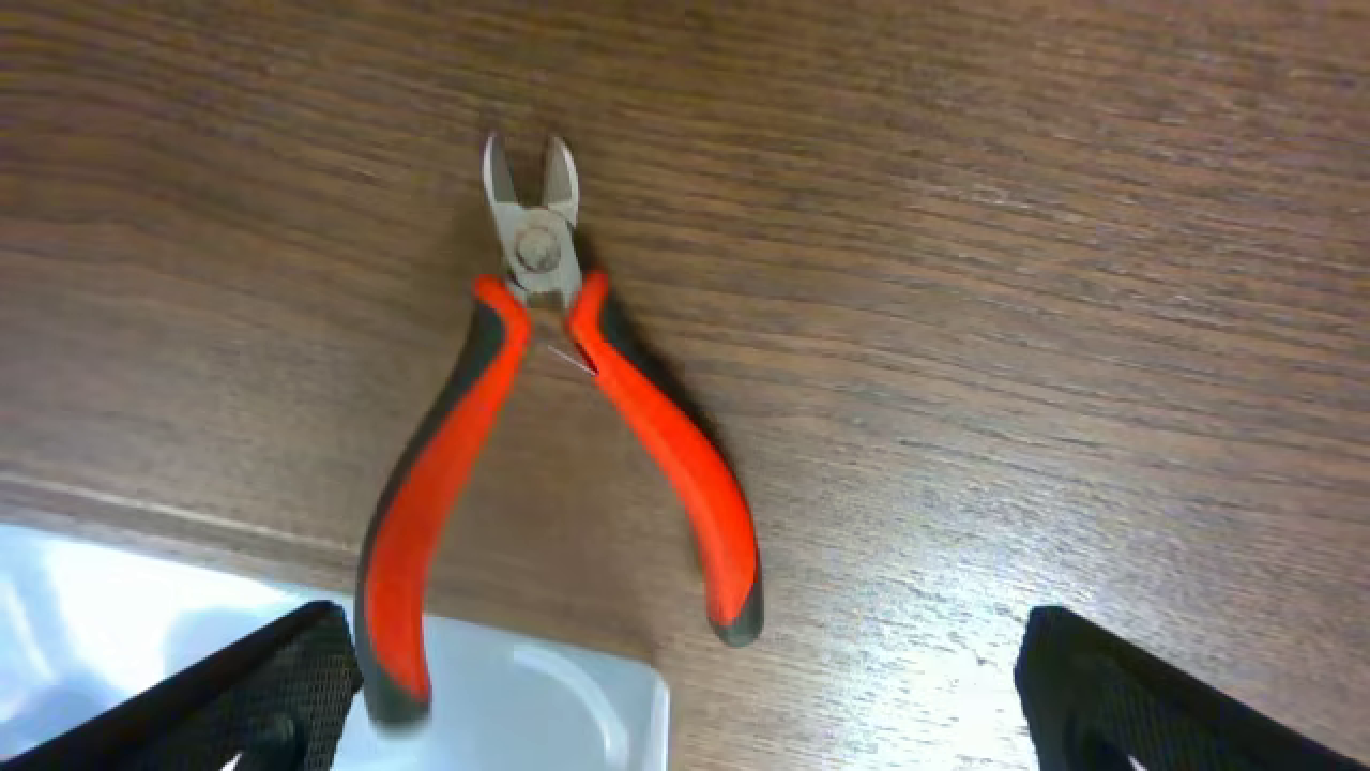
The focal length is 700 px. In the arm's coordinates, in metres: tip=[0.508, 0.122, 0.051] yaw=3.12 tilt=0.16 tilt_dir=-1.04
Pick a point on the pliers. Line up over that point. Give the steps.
Pliers: pixel (536, 228)
Spot straight below the gripper: (699, 486)
Gap right in the image ≈ -0.031 m
Gap up in the image ≈ 0.050 m
Image right, in the arm's axes = (cos(yaw), sin(yaw)) = (cos(3.12), sin(3.12)) = (-1.000, 0.022)
Image up, in the arm's axes = (-sin(yaw), cos(yaw)) = (-0.022, -1.000)
Move = gap right * image right + gap up * image up = -0.031 * (-1.000, 0.022) + 0.050 * (-0.022, -1.000) = (0.030, -0.051) m
Goal = tip + move = (0.508, 0.122) + (0.030, -0.051) = (0.538, 0.071) m
Distance to move = sqrt(0.030^2 + (-0.051)^2) = 0.059 m
Lined up before the move (within 0.02 m)? 0.059 >= 0.02, so no
